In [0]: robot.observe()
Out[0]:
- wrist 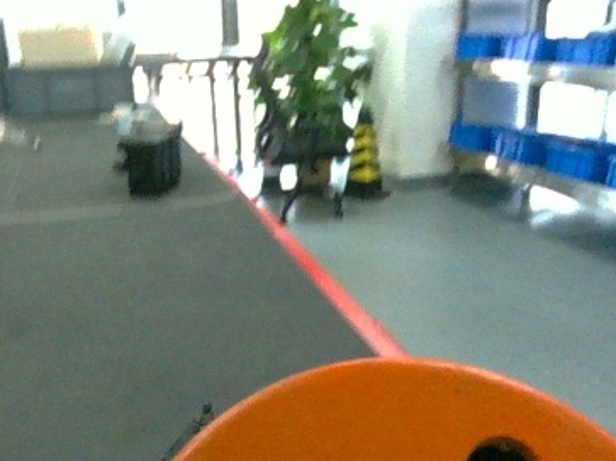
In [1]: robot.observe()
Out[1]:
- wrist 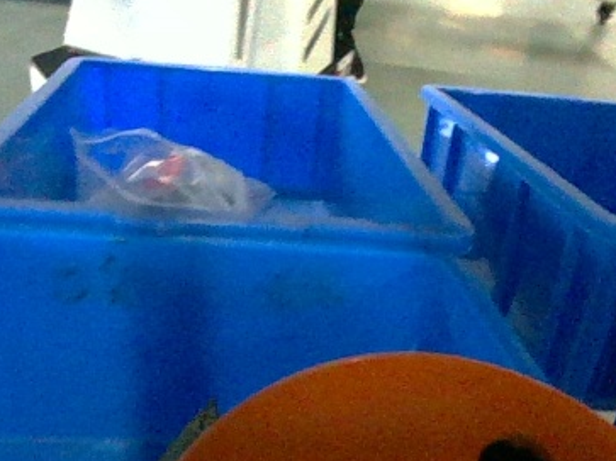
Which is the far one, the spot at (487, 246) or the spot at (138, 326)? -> spot at (487, 246)
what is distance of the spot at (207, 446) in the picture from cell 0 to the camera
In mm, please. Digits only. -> 73
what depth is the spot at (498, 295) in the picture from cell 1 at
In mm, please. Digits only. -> 643
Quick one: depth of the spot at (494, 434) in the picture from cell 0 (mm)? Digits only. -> 73
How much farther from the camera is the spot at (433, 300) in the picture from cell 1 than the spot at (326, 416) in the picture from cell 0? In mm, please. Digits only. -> 351
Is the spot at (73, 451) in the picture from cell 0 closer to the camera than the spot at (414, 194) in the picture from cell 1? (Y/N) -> N
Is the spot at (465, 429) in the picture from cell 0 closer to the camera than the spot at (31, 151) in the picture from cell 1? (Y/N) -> Y
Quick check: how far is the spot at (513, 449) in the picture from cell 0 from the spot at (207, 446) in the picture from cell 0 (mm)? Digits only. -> 33
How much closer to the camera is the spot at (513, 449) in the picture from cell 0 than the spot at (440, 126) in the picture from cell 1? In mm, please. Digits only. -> 766
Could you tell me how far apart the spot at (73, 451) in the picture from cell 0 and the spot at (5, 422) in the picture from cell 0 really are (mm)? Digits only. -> 101
